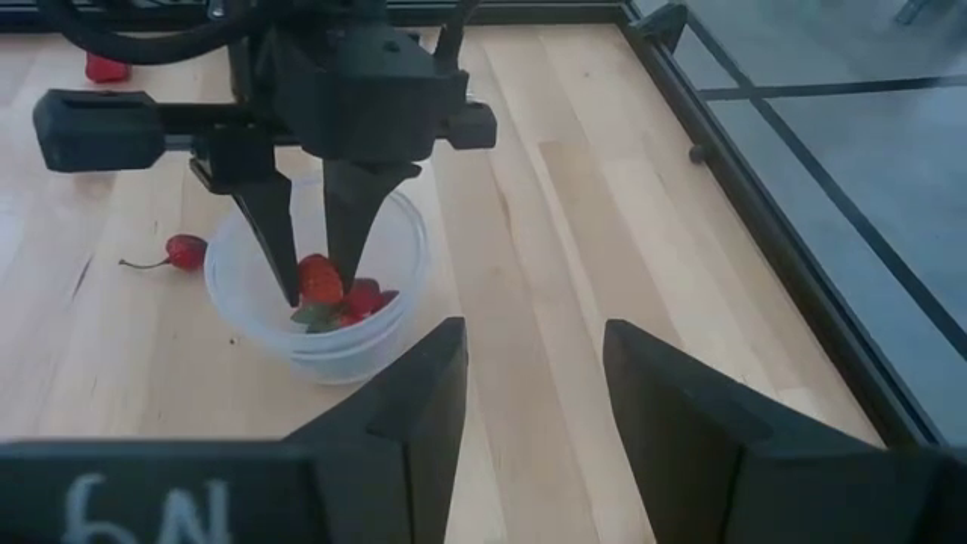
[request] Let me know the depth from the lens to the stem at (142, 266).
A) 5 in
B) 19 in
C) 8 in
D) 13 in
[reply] D) 13 in
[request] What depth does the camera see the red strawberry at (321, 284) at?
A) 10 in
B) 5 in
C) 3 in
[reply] A) 10 in
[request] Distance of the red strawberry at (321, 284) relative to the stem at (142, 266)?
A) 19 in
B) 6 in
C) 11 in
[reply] B) 6 in
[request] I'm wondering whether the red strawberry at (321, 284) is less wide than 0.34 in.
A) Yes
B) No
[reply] B) No
